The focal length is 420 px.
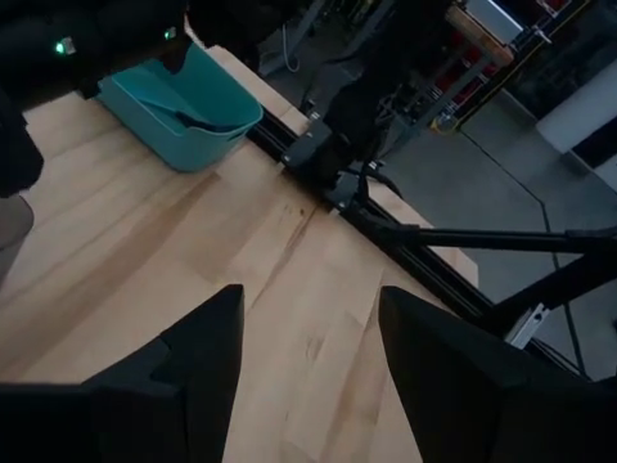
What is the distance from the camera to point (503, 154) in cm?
429.5

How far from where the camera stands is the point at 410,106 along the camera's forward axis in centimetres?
314.9

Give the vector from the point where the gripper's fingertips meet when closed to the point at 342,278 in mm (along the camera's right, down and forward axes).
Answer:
(42, 43, 453)

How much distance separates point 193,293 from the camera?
16.07 inches

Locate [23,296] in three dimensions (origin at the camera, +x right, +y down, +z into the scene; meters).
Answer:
(-0.225, 0.051, 0.311)

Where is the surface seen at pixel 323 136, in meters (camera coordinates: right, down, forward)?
(0.023, -0.156, 0.693)

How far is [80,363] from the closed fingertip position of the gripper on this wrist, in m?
0.281

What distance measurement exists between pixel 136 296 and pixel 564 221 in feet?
14.947

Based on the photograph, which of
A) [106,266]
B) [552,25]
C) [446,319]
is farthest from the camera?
[552,25]

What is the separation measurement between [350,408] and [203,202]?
0.930 ft

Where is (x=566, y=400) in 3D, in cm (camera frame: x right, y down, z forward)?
(3.0, 1.9, 5.0)

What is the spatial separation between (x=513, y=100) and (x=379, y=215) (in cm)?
552.6

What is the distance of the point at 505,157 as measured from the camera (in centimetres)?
426.1

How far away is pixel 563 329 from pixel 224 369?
12.143ft

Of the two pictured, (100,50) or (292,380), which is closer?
(100,50)

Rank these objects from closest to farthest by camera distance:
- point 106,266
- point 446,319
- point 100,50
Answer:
point 446,319
point 100,50
point 106,266

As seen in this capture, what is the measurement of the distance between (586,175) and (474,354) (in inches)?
253.96

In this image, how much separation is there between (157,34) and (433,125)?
3.892 meters

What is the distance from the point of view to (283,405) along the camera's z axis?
39.4 centimetres

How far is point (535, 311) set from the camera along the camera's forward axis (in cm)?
62.2

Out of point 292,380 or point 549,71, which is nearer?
point 292,380

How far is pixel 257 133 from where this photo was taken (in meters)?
0.630

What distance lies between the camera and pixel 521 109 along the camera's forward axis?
5.435 meters

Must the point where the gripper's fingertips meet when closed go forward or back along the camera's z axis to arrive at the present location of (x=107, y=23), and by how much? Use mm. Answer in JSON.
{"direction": "forward", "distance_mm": 95}

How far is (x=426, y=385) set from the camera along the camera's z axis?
0.082 metres

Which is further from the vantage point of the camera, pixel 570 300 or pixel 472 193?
pixel 472 193

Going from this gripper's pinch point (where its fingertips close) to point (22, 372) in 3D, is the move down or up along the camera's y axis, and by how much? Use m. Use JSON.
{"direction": "down", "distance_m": 0.081}
